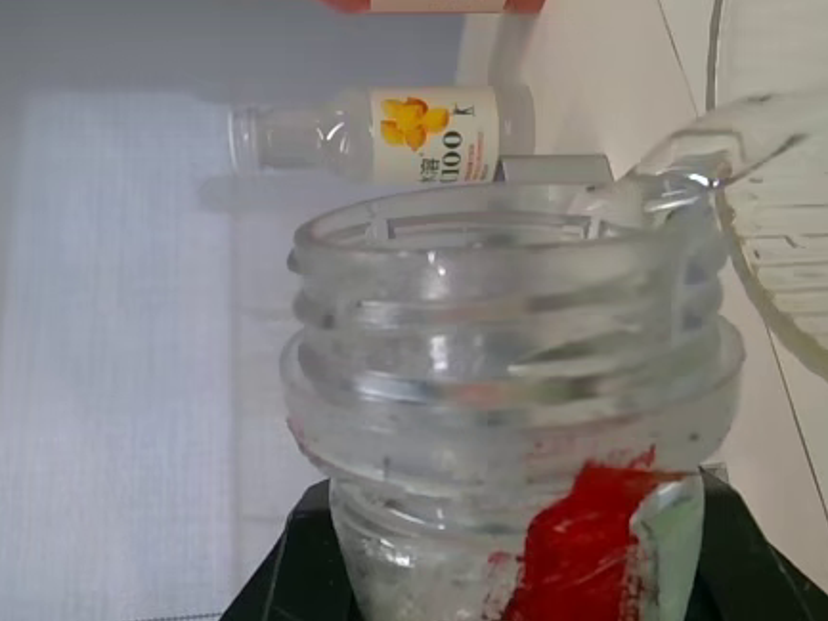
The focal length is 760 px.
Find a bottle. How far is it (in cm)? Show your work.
Location: (381, 134)
Endpoints: (232, 142), (534, 132)
Size in pixels = √((534 − 232)² + (142 − 132)²) = 302 px
True size ≈ 19.4 cm
Distance = focal length × true size / size in pixels = 760 × 19.4 / 302 = 48.8 cm
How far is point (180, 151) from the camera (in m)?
0.783
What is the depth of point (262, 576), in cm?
6.9
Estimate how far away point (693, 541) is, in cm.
6.4
